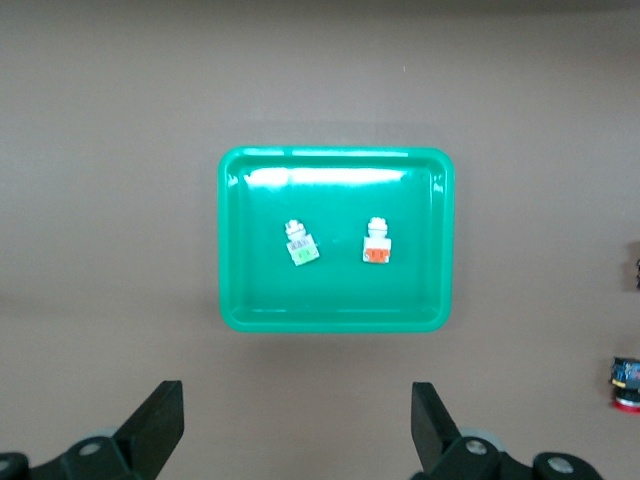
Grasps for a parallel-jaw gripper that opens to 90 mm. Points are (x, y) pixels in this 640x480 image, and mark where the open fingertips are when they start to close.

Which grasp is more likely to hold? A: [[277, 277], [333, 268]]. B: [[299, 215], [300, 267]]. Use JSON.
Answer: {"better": "B", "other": "misses"}

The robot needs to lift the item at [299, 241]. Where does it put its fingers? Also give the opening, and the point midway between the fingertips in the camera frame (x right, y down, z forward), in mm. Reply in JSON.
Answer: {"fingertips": [[282, 248], [318, 233]], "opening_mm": 57, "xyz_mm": [-33, -6, 564]}

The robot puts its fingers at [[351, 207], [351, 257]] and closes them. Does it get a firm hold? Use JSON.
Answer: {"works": false, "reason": "misses"}

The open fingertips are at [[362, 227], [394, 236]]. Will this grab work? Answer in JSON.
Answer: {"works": true}

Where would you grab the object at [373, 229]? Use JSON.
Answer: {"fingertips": [[355, 238], [394, 239]]}

